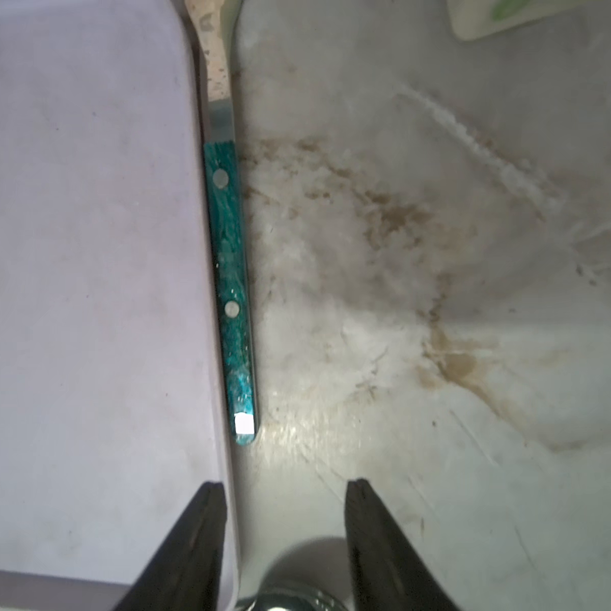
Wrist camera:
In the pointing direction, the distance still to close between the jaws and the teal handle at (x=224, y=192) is 2.7 in.
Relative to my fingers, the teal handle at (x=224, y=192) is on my left.
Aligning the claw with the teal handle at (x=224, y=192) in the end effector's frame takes 1.0 in to the left and 2.6 in up.
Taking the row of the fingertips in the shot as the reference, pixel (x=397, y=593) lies below it.
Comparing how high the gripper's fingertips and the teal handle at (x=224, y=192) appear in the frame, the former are lower.
